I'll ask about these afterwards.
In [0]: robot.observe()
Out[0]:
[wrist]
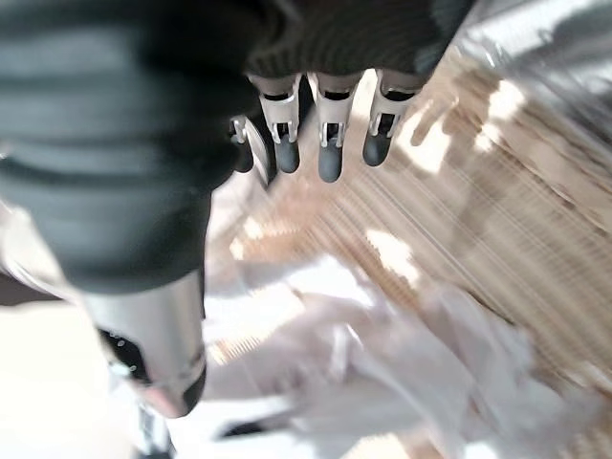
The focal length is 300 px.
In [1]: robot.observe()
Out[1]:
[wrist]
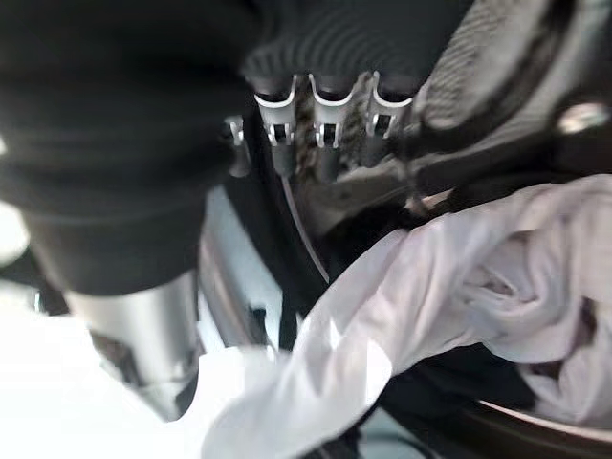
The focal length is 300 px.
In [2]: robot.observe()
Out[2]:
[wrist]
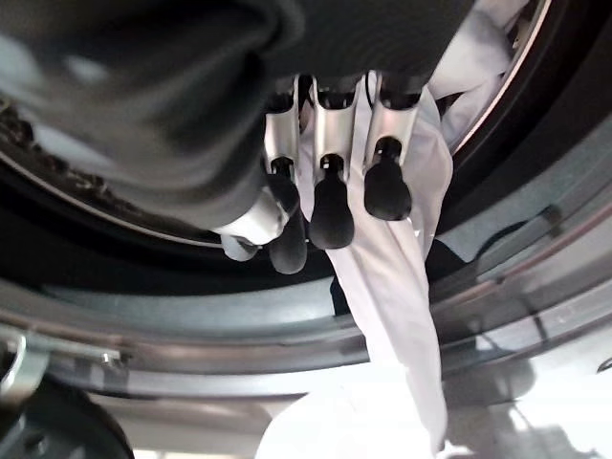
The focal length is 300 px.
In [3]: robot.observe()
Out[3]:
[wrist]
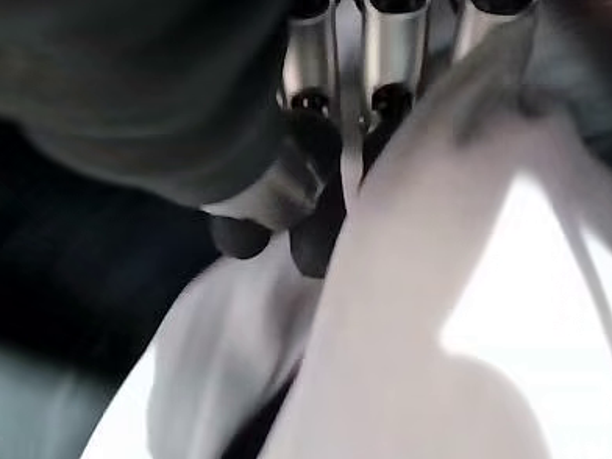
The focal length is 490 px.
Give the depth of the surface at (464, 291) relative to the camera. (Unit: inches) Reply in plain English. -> The depth of the surface at (464, 291) is 3.8 inches.
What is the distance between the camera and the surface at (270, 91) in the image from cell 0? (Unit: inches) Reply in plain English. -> Looking through the camera, the surface at (270, 91) in the image from cell 0 is about 5.4 inches away.
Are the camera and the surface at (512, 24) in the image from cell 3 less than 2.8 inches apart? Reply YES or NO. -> NO
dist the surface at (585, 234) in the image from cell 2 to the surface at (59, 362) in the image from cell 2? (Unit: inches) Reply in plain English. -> The direct distance between the surface at (585, 234) in the image from cell 2 and the surface at (59, 362) in the image from cell 2 works out to 12.4 inches.
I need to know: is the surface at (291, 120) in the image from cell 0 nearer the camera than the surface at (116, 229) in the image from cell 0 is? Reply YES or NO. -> NO
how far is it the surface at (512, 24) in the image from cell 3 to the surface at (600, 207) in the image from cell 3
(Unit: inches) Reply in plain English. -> A string stretched from the surface at (512, 24) in the image from cell 3 to the surface at (600, 207) in the image from cell 3 would measure 1.6 inches.
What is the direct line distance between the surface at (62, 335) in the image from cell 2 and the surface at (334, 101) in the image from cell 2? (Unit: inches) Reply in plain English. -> A straight line from the surface at (62, 335) in the image from cell 2 to the surface at (334, 101) in the image from cell 2 would be 8.1 inches long.
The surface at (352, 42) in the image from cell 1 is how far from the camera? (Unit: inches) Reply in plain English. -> The camera depth at the surface at (352, 42) in the image from cell 1 is 2.4 inches.
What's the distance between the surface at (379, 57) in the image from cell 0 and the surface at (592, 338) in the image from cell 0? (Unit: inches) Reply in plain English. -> Between the surface at (379, 57) in the image from cell 0 and the surface at (592, 338) in the image from cell 0, the distance is 10.3 inches.
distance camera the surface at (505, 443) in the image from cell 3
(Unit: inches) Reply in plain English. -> Relative to the camera, the surface at (505, 443) in the image from cell 3 sits at a depth of 3.6 inches.
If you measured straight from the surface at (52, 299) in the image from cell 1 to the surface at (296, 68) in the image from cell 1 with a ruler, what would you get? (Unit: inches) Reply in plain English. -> The surface at (296, 68) in the image from cell 1 lies at a distance from the surface at (52, 299) in the image from cell 1 of about 6.2 inches.
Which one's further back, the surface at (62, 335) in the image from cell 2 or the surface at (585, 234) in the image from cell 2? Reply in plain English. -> When the surface at (62, 335) in the image from cell 2 and the surface at (585, 234) in the image from cell 2 are compared by camera distance, the farther is the surface at (62, 335) in the image from cell 2.
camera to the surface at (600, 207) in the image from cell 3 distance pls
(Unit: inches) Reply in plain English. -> From the lens, the surface at (600, 207) in the image from cell 3 is about 3.8 inches away.
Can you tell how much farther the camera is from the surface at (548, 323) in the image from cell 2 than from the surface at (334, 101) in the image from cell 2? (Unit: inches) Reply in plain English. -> Behind the surface at (334, 101) in the image from cell 2, at a greater camera distance, sits the surface at (548, 323) in the image from cell 2, by 2.9 inches.
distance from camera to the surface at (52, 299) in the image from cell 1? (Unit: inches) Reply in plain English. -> The distance between the camera and the surface at (52, 299) in the image from cell 1 comes out to 5.8 inches.
